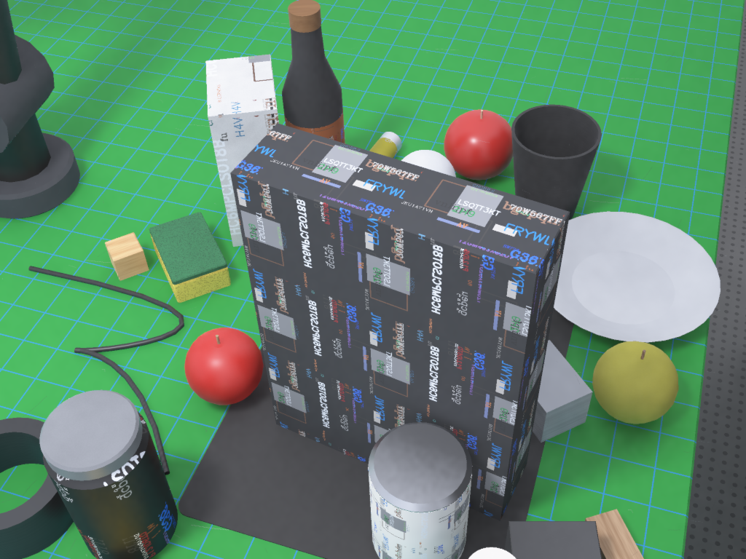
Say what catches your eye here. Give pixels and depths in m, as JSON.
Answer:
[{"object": "plate", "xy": [634, 278], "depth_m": 0.913}, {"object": "jar", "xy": [109, 475], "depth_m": 0.635}]

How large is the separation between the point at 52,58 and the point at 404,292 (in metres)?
0.830

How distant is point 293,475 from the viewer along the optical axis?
0.773 meters

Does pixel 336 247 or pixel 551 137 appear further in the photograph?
pixel 551 137

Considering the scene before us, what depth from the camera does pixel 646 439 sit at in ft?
2.588

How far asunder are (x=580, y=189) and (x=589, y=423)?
261mm

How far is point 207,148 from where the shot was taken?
108.3cm

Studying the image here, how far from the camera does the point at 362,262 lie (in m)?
0.598

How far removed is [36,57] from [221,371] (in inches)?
16.47

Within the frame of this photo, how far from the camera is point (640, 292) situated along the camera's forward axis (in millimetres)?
900

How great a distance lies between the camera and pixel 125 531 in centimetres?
68.0

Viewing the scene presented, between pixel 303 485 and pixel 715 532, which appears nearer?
pixel 303 485

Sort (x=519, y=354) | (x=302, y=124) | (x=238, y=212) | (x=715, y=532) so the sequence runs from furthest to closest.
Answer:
(x=715, y=532) > (x=302, y=124) > (x=238, y=212) > (x=519, y=354)

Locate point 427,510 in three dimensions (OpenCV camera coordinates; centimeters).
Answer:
(3.7, 15.9, 62.8)

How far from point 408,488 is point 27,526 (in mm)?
302

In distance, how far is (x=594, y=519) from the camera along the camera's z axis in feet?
2.373

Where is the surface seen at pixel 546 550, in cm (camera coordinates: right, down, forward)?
(12.6, 19.7, 66.7)

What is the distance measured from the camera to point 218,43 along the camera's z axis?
1241 millimetres
